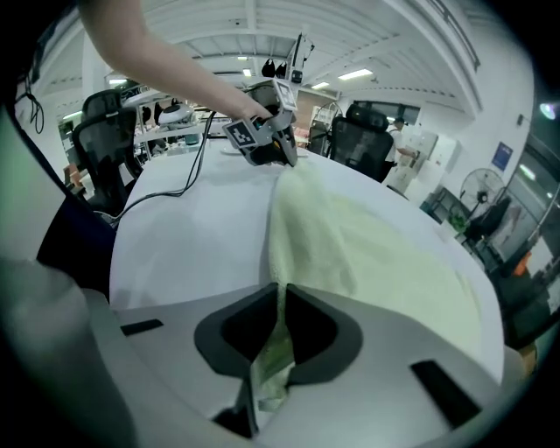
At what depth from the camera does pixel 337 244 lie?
0.154m

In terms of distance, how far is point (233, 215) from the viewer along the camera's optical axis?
194 mm

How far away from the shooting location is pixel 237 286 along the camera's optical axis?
12.2 centimetres

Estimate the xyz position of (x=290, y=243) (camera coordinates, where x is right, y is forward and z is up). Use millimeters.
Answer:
(10, 154, -26)

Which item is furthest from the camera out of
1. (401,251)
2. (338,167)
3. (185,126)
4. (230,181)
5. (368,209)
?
(185,126)

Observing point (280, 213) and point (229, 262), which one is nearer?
point (229, 262)

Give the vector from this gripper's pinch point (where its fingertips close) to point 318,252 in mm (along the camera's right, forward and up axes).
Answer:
(51, 41, 18)

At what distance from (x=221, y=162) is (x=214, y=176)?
9.6cm

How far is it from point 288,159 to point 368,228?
22.5cm

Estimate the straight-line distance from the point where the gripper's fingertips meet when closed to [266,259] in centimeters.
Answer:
4.2

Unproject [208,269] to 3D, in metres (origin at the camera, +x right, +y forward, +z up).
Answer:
(-0.079, 0.129, -0.051)

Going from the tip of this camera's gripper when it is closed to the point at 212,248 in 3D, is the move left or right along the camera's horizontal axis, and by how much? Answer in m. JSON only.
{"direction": "left", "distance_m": 0.077}

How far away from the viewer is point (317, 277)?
0.438 feet

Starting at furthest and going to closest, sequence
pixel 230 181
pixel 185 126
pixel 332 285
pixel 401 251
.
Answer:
1. pixel 185 126
2. pixel 230 181
3. pixel 401 251
4. pixel 332 285

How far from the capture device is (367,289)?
5.05 inches

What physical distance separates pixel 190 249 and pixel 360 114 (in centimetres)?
128.9

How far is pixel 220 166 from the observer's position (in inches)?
12.82

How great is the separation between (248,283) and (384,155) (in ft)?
4.097

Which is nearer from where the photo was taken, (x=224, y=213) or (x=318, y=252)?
(x=318, y=252)

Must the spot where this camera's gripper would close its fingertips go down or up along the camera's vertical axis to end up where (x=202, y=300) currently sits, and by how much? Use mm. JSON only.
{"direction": "down", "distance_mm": 29}

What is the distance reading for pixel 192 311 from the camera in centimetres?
10.2

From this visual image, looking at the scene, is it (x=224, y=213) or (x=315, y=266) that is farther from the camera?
(x=224, y=213)

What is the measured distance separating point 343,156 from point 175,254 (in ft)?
3.815

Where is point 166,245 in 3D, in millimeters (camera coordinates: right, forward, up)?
(-149, 139, -31)

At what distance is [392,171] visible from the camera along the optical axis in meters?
2.482

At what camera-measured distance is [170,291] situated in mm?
102

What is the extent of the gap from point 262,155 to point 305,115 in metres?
6.088
